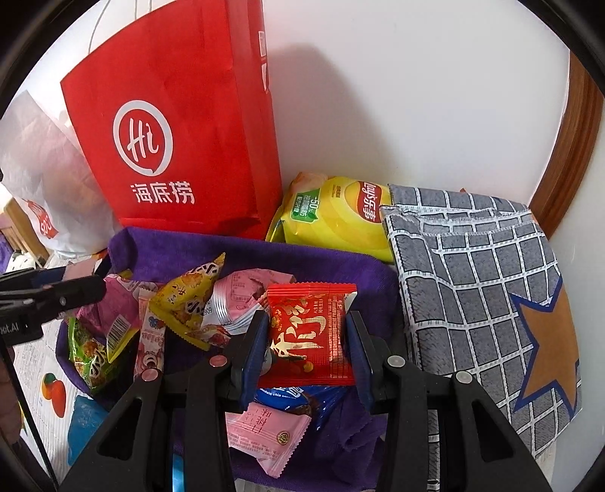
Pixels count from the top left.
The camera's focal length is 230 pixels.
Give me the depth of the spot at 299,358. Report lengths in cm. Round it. 10 cm
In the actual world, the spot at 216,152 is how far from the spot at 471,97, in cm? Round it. 31 cm
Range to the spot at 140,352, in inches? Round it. 6 in
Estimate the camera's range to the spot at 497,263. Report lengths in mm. 204 mm
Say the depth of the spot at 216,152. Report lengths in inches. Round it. 7 in
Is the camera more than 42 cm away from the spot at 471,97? no
